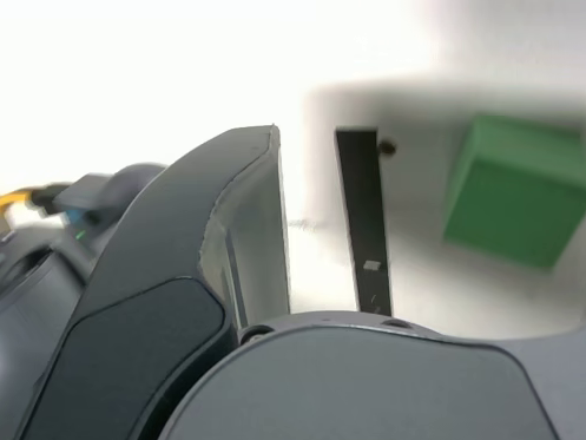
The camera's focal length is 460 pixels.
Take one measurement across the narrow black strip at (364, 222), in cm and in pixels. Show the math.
Actual size ≈ 1.8 cm
Edges: (348, 224), (383, 221)
Size in the image = √((383 − 348)² + (224 − 221)²) = 35 px
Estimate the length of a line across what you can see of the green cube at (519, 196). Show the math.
Actual size ≈ 5.5 cm
Edges: (501, 257), (542, 125)
Size in the image = √((542 − 501)² + (257 − 125)²) = 138 px
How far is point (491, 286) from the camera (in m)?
0.227
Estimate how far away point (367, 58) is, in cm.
19.2
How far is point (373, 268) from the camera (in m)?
0.249
